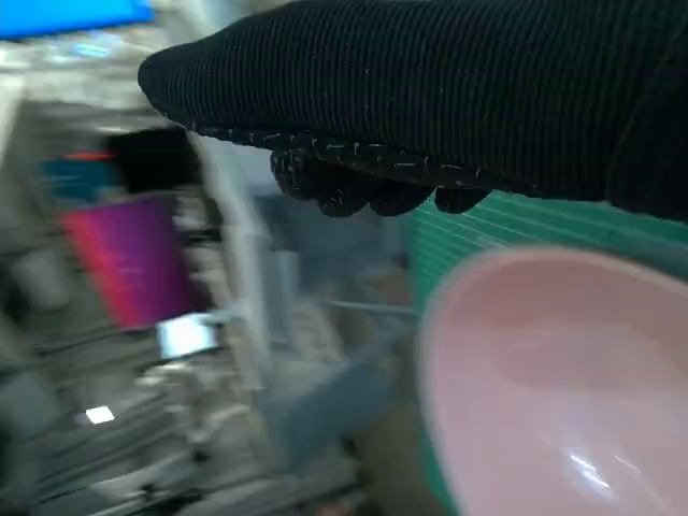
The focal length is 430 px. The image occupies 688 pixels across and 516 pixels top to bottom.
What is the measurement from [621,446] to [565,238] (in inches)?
6.73

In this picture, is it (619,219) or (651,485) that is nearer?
(651,485)

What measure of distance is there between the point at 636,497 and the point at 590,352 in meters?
0.068

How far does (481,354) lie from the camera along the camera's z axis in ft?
0.749

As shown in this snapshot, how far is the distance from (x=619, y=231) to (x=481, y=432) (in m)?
0.166

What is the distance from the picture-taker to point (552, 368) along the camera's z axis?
215 millimetres

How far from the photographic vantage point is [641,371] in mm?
184

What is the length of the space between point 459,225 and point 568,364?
26.5 centimetres

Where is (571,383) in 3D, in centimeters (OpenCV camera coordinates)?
(11.3, 6.3, 21.3)

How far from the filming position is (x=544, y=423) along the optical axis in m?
0.226

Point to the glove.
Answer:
(452, 102)

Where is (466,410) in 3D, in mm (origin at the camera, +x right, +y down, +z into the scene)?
(68, 85, 238)

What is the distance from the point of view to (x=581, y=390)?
0.689 ft

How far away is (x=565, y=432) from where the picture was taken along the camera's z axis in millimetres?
220

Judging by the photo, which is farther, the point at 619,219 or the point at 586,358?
the point at 619,219

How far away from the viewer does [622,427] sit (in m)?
0.199

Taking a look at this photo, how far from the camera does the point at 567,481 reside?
0.714ft
